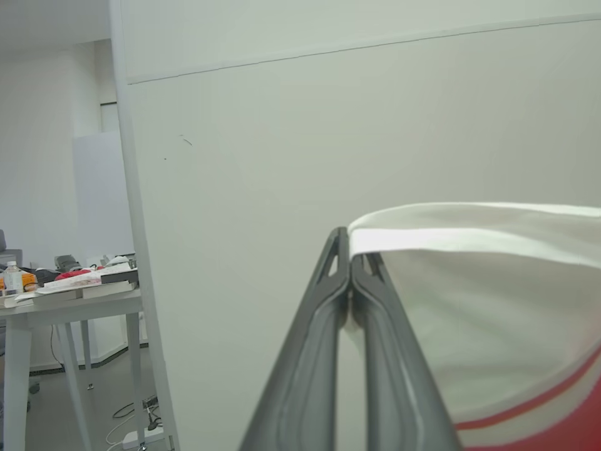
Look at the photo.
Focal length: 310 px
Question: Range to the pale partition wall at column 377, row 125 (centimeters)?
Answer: I'd say 56 cm.

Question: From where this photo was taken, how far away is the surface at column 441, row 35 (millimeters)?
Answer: Somewhere near 525 mm.

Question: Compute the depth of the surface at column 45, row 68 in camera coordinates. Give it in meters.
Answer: 2.62 m.

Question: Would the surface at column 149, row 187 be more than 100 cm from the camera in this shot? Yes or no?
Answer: no

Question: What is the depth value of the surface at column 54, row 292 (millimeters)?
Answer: Maybe 744 mm.

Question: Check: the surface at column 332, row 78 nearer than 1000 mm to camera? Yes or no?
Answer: yes

